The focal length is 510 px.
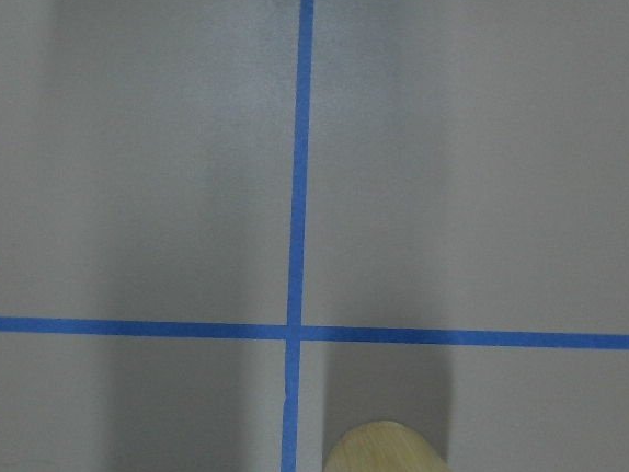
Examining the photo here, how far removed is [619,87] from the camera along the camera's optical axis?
0.359 m

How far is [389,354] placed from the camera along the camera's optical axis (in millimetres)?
343

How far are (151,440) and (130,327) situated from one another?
7.6 centimetres

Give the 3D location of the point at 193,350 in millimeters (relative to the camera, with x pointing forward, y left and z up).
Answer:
(341, 82, -78)

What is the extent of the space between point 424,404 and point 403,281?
0.269ft

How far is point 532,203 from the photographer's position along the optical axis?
1.156ft

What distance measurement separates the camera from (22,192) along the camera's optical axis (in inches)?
13.62

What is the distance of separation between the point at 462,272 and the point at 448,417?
3.82 inches

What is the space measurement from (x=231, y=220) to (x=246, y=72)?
0.105m

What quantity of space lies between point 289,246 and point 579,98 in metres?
0.228

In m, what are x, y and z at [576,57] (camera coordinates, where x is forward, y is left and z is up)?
(0.360, -0.185, 0.126)

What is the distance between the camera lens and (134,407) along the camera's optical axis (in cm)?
33.7

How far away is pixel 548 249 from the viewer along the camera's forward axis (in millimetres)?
350

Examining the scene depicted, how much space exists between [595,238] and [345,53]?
0.215 m

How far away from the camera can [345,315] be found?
1.128 ft

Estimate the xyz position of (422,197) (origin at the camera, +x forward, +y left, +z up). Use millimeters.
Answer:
(351, -74, 27)

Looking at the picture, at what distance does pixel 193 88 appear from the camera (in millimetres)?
354

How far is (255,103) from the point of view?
35.4 centimetres
